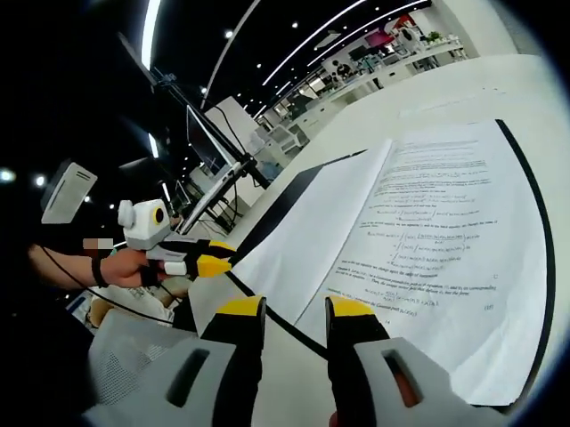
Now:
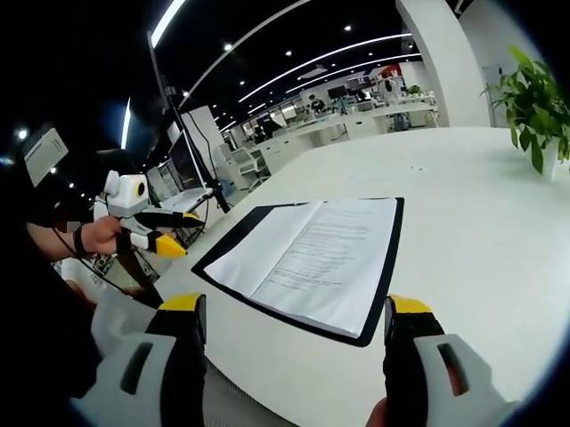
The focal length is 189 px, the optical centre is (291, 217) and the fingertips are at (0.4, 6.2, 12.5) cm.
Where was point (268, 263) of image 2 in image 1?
[326, 256]
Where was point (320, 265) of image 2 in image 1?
[431, 245]
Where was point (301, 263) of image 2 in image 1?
[389, 246]
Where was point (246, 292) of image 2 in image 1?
[290, 311]
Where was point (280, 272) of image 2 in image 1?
[351, 270]
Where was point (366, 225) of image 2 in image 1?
[479, 159]
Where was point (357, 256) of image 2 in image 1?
[498, 216]
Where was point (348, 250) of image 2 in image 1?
[474, 206]
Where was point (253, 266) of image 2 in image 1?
[301, 261]
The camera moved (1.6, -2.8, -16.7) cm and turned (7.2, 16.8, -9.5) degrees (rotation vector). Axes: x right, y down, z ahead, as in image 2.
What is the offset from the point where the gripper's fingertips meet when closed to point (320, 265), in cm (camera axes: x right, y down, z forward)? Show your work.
In image 1: (431, 245)
Lens distortion: too large to triangulate
Depth ≈ 29.6 cm
Right of the camera ≈ 4.6 cm
Down from the camera ≈ 7.8 cm
From the fingertips = (right, down, depth) - fingertips = (4.6, 7.8, 29.6) - (0.4, 6.2, 12.5) = (4.2, 1.6, 17.1) cm
Would closing now pinch that exact spot? no
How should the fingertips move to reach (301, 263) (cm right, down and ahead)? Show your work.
In image 1: (389, 246)
Lens distortion: too large to triangulate
Depth ≈ 31.8 cm
Right of the camera ≈ 1.7 cm
Down from the camera ≈ 8.0 cm
From the fingertips = (right, down, depth) - fingertips = (1.7, 8.0, 31.8) - (0.4, 6.2, 12.5) = (1.3, 1.8, 19.3) cm
Would closing now pinch that exact spot? no
